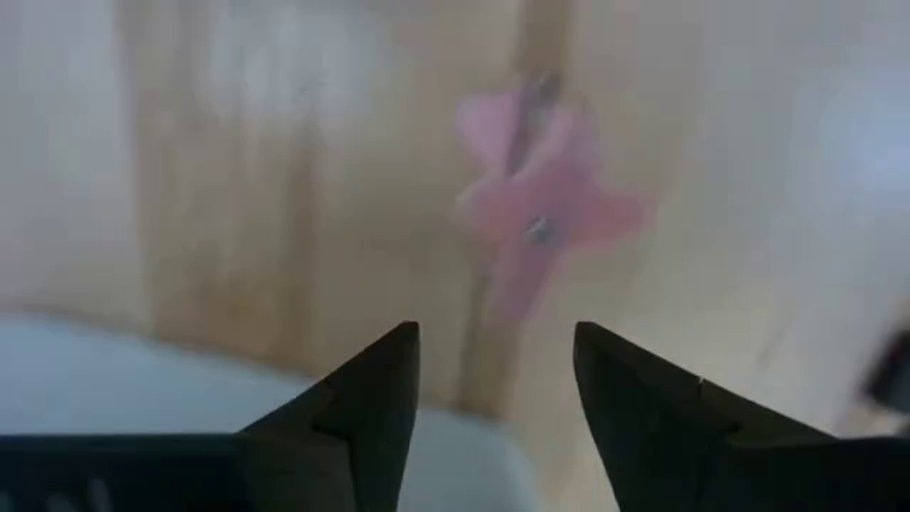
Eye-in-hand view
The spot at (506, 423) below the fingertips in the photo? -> Yes.
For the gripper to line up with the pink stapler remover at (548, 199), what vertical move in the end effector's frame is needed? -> 2.9 cm up relative to the gripper axis.
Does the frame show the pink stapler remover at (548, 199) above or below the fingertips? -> The pink stapler remover at (548, 199) appears above the fingertips in the frame.
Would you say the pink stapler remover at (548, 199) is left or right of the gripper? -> Confirmed: right.
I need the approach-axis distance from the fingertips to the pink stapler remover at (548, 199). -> 2.2 cm.
